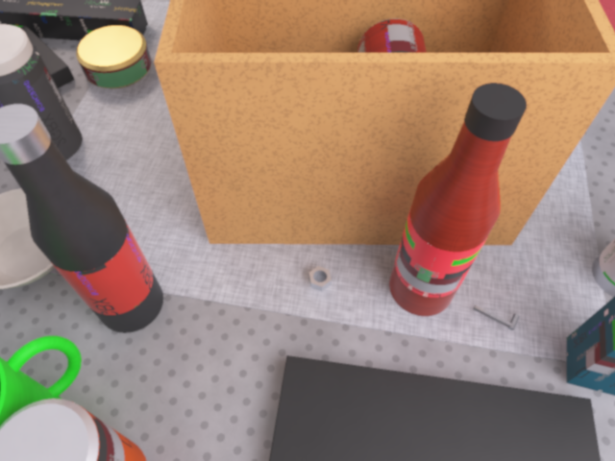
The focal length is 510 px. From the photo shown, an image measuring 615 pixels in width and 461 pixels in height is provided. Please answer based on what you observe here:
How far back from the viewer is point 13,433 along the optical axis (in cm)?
29.2

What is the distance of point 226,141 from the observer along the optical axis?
15.03 inches

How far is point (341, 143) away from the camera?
1.257ft

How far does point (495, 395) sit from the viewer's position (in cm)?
40.6

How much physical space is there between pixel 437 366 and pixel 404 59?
0.259 m

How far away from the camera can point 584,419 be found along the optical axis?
15.59 inches

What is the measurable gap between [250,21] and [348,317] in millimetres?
309

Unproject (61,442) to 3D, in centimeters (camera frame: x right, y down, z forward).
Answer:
(-14.2, 12.2, 29.0)

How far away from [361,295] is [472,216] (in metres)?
0.164

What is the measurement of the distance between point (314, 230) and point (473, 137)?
0.700 ft

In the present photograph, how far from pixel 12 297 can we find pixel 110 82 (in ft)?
0.932

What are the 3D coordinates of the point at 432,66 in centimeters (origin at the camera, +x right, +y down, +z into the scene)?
(8.0, -10.4, 32.3)

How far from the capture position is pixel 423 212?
35.6 cm

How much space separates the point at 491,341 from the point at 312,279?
0.168 m

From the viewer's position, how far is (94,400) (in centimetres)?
42.2

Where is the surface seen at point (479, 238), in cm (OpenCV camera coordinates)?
(12.0, 0.6, 35.7)

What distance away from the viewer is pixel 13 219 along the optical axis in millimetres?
508

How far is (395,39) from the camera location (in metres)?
0.466
